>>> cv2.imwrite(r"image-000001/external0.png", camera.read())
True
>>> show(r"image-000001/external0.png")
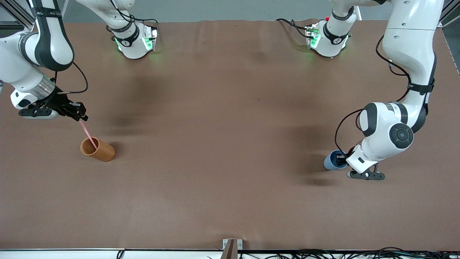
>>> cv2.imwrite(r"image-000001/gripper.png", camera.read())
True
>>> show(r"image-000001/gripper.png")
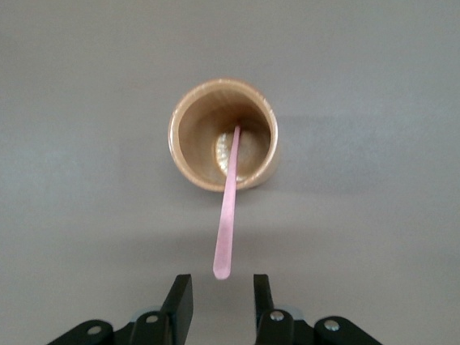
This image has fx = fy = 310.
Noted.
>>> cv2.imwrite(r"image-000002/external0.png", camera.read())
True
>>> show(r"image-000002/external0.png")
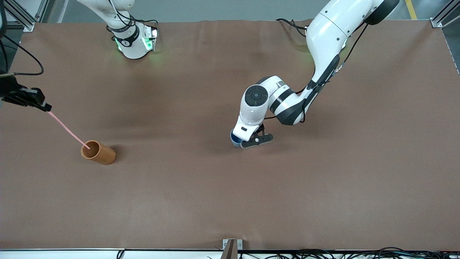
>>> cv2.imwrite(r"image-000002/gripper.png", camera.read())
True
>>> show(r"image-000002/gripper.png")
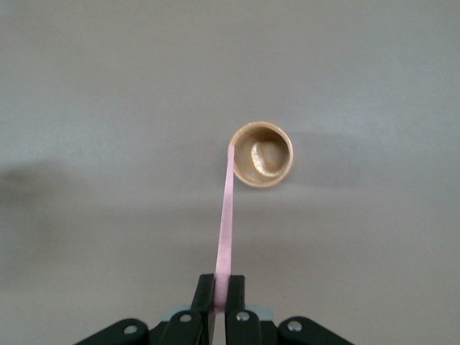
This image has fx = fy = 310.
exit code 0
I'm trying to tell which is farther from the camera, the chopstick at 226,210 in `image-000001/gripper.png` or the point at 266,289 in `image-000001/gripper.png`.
The chopstick at 226,210 in `image-000001/gripper.png`.
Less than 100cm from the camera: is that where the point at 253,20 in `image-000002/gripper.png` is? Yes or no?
Yes.
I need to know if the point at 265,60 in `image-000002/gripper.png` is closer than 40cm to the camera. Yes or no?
No.
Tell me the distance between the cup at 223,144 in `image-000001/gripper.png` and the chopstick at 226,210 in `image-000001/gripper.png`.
16.0cm.
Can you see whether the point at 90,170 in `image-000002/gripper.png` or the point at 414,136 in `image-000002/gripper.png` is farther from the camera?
The point at 90,170 in `image-000002/gripper.png`.
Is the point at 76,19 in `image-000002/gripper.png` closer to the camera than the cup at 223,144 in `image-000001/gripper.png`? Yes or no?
No.
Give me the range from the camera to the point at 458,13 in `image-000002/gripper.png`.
42.9cm.
